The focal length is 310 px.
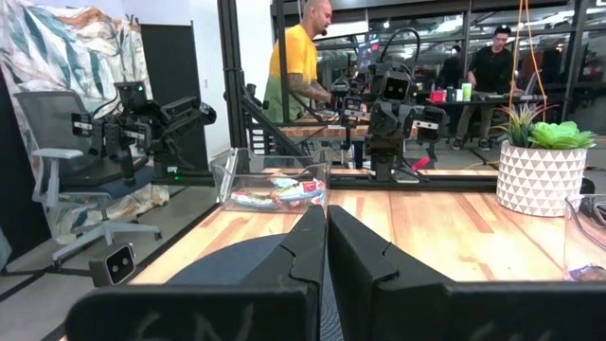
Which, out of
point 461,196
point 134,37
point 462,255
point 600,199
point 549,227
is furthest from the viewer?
point 134,37

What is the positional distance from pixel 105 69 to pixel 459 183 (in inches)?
113.37

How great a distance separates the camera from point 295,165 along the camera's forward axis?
0.752 metres

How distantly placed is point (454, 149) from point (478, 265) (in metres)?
4.550

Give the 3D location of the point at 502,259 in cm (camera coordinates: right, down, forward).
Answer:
(29.1, 13.2, 44.3)

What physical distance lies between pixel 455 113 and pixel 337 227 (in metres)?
4.620

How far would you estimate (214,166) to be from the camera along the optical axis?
694 millimetres

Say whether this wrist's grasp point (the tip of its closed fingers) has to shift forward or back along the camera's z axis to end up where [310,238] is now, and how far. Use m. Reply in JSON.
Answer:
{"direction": "back", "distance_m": 0.031}

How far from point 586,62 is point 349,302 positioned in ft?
19.128

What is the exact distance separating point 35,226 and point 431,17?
5093 millimetres

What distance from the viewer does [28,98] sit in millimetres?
2010

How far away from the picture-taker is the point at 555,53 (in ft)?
13.947

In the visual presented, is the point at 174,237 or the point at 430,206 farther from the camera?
the point at 430,206

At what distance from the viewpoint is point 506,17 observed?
13.766 feet

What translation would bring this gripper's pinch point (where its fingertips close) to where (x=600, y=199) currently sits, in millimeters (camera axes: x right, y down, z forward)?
(360, 21, 269)

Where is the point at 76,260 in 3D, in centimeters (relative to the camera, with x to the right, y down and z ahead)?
(-152.9, 63.2, 207.3)

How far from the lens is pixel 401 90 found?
23.14 inches

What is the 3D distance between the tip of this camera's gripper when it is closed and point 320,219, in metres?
0.018

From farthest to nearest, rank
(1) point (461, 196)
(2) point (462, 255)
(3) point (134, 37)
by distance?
(3) point (134, 37) → (1) point (461, 196) → (2) point (462, 255)

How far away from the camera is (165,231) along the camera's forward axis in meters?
2.446

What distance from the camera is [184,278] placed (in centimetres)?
42.7

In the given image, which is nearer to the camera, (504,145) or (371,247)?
(371,247)

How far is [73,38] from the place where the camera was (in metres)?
2.355

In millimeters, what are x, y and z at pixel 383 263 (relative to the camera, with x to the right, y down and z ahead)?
(17, 20, 66)

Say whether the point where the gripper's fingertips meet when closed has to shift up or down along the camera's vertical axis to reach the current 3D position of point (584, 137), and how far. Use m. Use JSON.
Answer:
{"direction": "up", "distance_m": 0.071}

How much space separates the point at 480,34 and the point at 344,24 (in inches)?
75.85

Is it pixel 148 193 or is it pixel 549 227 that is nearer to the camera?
pixel 549 227
